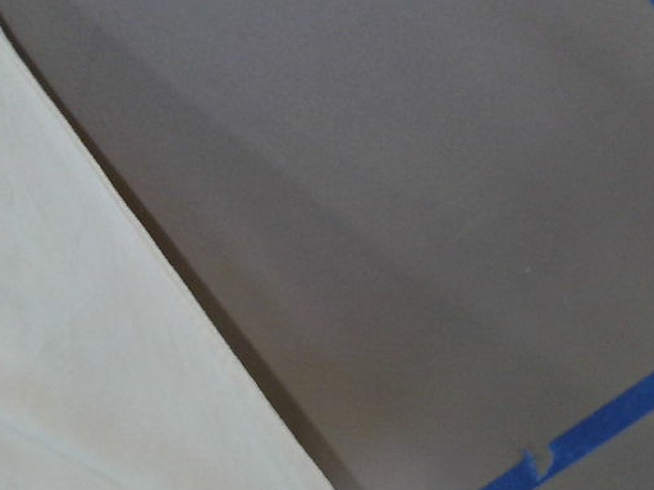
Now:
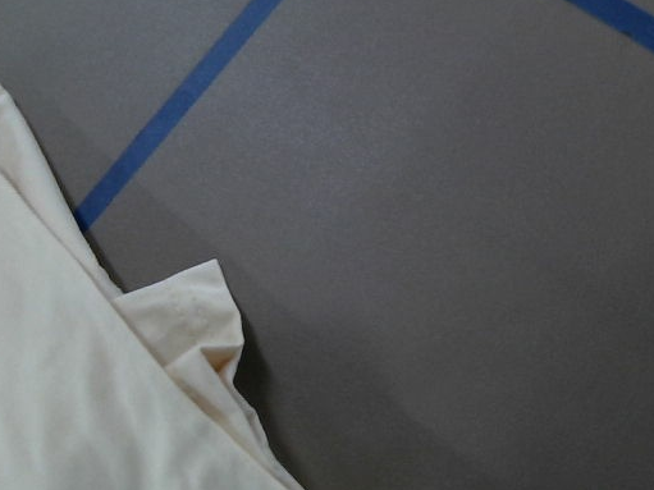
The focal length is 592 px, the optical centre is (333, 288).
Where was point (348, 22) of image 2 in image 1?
out of view
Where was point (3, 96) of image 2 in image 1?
out of view
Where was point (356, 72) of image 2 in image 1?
out of view
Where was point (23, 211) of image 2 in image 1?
out of view
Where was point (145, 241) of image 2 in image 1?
out of view
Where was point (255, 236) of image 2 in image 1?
out of view
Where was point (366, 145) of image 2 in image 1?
out of view
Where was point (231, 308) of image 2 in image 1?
out of view
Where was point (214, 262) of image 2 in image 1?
out of view
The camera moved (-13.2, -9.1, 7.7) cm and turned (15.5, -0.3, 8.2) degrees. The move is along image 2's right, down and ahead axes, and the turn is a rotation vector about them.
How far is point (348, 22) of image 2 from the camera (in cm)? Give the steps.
Same point in image 1: out of view, so can't triangulate
Estimated depth: about 21.1 cm
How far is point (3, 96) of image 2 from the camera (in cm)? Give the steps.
Same point in image 1: out of view, so can't triangulate
Estimated depth: about 24.1 cm
